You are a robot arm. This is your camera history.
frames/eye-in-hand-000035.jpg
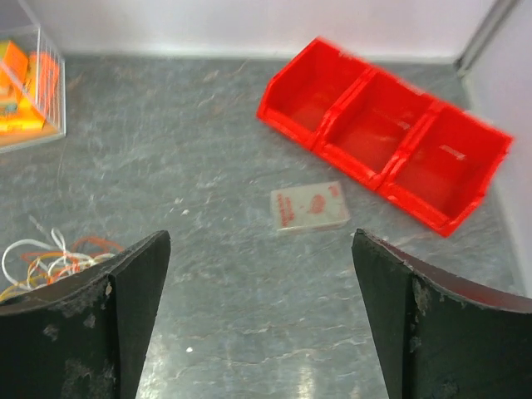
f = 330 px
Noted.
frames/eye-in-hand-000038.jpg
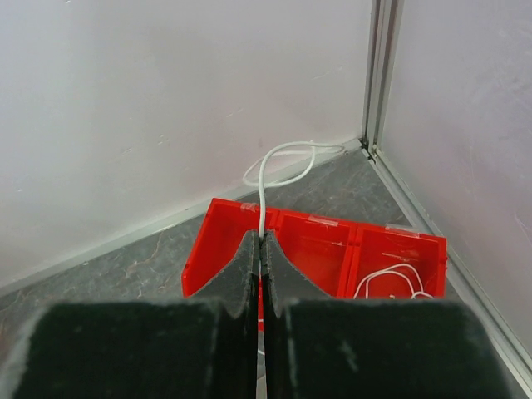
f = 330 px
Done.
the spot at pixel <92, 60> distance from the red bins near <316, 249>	16 in
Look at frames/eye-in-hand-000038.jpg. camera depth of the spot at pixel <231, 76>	18 in
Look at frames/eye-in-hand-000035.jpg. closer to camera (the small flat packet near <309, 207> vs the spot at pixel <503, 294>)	The spot at pixel <503, 294>
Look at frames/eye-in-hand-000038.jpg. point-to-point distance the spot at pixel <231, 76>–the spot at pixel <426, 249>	15 in
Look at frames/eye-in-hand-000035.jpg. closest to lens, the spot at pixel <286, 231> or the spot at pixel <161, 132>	The spot at pixel <286, 231>
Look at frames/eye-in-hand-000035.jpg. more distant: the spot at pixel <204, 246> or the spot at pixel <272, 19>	The spot at pixel <272, 19>
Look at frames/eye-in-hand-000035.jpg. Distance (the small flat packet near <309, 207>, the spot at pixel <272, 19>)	15 in
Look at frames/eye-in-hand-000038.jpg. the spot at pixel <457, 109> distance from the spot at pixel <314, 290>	16 in
